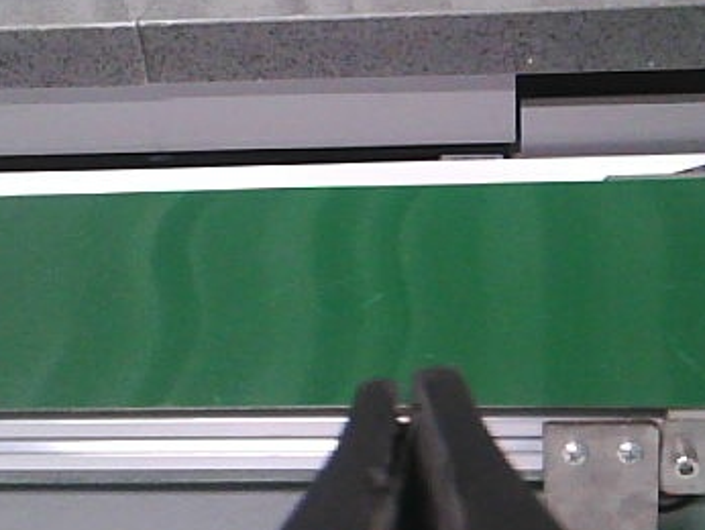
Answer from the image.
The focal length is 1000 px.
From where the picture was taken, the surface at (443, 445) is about 9.5cm away.
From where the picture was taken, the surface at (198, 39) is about 58.5cm away.
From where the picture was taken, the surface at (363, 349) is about 33.2cm away.
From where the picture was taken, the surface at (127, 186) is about 62.1cm away.
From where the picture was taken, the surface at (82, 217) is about 43.0cm away.
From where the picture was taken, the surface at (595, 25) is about 55.2cm away.
